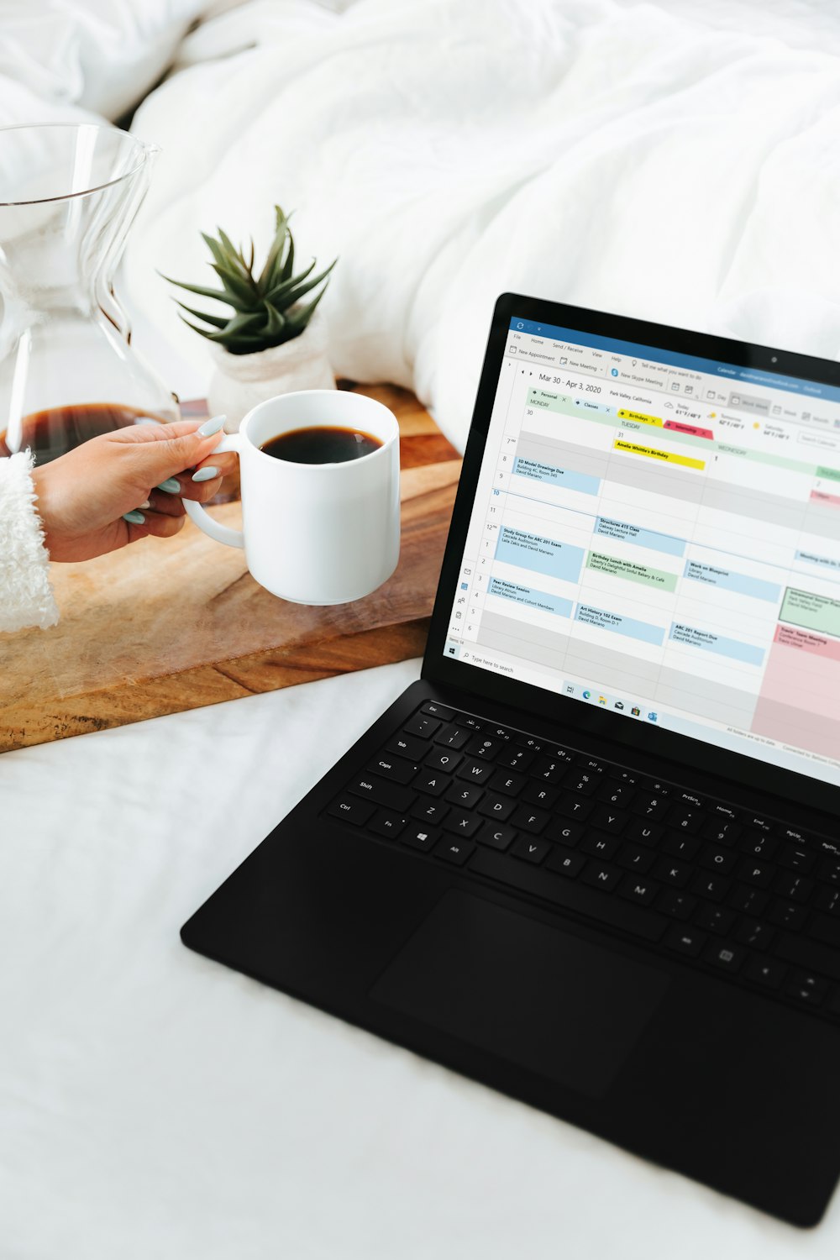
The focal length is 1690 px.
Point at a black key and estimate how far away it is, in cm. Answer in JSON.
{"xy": [569, 894], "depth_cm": 75.5}
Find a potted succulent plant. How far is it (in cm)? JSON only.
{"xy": [262, 324], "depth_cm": 99.0}
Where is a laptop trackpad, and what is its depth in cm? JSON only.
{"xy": [524, 990], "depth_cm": 71.9}
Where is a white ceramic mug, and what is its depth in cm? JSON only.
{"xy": [315, 501], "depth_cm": 85.3}
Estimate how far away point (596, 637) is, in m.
0.813
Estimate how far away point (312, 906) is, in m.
0.754
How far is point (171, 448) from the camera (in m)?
0.880
